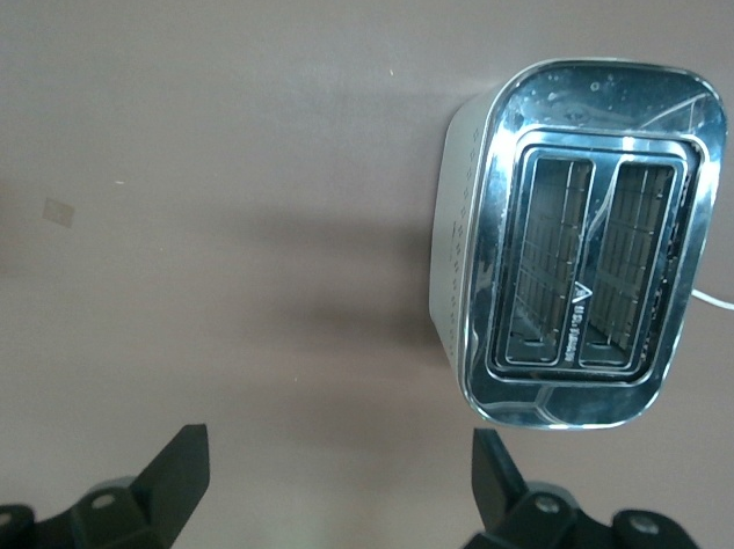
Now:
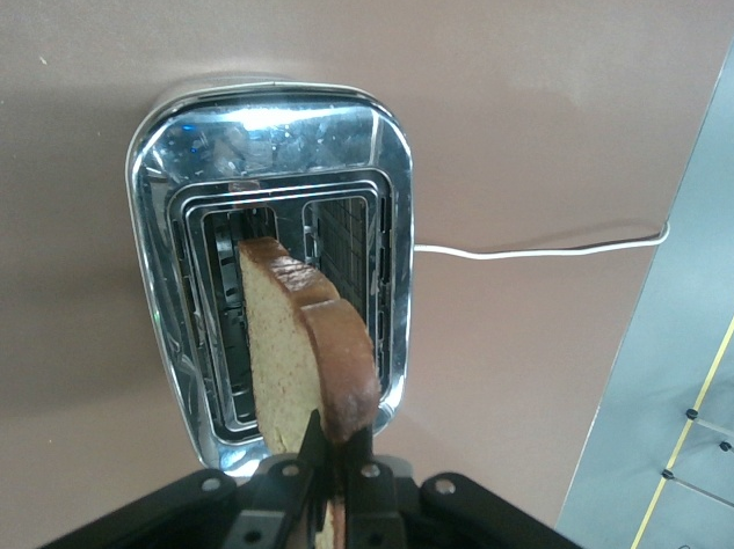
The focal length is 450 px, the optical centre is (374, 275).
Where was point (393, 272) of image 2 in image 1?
[684, 246]
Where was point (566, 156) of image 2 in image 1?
out of view
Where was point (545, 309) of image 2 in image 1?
out of view
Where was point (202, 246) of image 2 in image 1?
[529, 182]
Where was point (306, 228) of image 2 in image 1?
[611, 189]
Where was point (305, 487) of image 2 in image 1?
on the gripper
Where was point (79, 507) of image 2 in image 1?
[295, 450]
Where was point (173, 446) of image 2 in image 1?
[382, 419]
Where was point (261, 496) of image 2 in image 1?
on the gripper
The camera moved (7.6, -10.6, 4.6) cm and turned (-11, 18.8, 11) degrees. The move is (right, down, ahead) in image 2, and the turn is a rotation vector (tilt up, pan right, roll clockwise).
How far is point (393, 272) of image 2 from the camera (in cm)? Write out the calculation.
Match in image 1: (684, 246)
Lens distortion: small
With the camera's turn undone = (684, 246) rotated by (11, -18.8, -11) degrees = (492, 128)
Parallax in y = 128 - 272 = -144 px
Pixels from centre = 128 - 275 = -147 px
Depth = (focal length · move down - pixels from centre · move ahead) / parallax = (450 · (-10.6) - (-147) · 4.6) / (-144) = (-4770 - (-676.2)) / (-144) = -4093.8 / (-144) = 28.4 cm
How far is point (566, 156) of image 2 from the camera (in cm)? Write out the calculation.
Match in image 1: out of view, so can't triangulate
Depth by eye ≈ 52.9 cm
